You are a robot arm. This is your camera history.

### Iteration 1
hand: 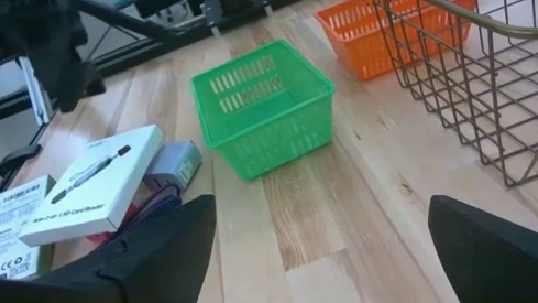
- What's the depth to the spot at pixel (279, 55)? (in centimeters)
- 39.4 centimetres

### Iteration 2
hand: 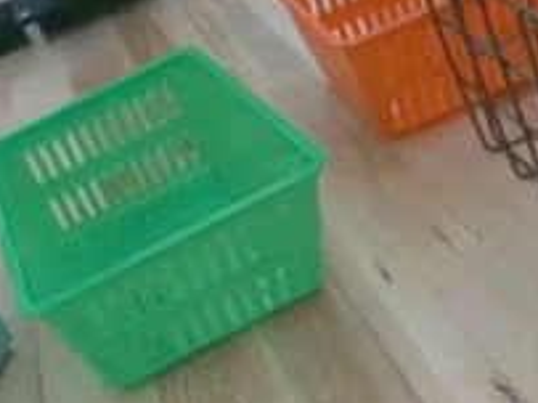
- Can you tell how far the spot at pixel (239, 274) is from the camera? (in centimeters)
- 29.8 centimetres

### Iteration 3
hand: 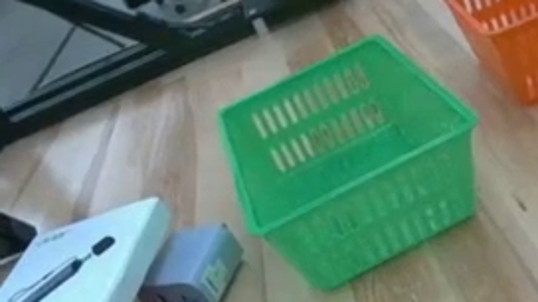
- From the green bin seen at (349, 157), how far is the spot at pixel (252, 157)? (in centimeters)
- 6.7 centimetres
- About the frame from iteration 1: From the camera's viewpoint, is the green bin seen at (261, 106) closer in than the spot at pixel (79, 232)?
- no
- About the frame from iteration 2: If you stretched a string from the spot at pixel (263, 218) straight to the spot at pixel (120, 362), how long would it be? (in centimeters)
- 7.2 centimetres
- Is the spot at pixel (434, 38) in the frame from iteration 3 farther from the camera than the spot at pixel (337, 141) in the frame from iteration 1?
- yes
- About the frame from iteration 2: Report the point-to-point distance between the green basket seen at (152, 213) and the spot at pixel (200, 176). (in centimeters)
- 3.0 centimetres
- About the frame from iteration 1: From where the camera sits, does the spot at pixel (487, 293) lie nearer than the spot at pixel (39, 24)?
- yes
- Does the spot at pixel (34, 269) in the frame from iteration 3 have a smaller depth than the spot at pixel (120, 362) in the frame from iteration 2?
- no
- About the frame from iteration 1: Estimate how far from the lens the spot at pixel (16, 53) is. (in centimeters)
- 38.7 centimetres
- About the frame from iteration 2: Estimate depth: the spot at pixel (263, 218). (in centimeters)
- 28.8 centimetres
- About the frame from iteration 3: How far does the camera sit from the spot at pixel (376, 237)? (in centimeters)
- 29.8 centimetres
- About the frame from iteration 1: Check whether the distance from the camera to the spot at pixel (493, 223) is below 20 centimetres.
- yes
